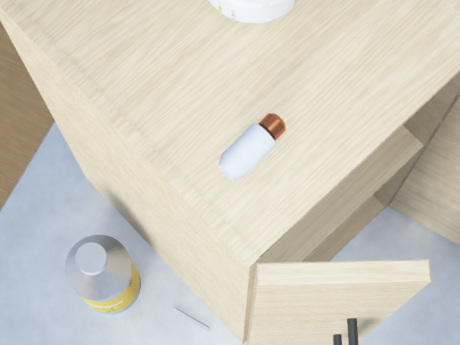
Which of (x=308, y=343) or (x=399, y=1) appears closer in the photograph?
(x=399, y=1)

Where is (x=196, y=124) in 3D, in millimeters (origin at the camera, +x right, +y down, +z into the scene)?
(-22, -32, 663)

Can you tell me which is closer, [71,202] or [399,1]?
[399,1]

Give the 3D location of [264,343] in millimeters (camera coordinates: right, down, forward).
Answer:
(35, 170, 998)

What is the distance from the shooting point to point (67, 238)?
1146 millimetres

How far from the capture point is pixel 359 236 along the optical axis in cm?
114.6

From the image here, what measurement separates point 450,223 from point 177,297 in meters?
0.312

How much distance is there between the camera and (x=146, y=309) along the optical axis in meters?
1.124

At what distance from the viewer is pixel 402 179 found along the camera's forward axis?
1.027 m

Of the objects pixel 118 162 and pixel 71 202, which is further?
pixel 71 202

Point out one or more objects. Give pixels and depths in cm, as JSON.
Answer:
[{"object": "plug", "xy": [251, 146], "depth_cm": 63.7}]

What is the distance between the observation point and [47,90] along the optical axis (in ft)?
2.727

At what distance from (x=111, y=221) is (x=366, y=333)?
358 millimetres

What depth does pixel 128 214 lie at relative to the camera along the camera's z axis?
1.072 m

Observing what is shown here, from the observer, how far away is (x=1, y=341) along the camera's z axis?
111.6 centimetres

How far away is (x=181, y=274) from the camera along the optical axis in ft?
3.554

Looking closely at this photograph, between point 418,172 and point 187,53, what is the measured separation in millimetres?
393

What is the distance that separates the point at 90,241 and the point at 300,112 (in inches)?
16.10
